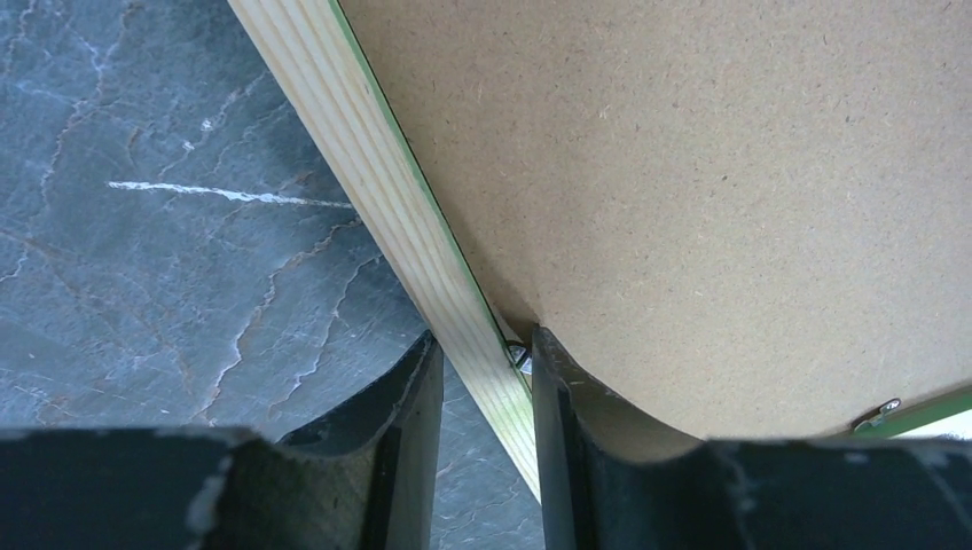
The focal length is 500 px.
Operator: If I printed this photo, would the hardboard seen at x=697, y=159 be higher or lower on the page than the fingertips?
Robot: higher
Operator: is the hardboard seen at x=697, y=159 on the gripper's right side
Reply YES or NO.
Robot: YES
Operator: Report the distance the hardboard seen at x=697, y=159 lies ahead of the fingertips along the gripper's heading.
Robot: 2.9cm
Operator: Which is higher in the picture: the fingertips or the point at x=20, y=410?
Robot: the fingertips
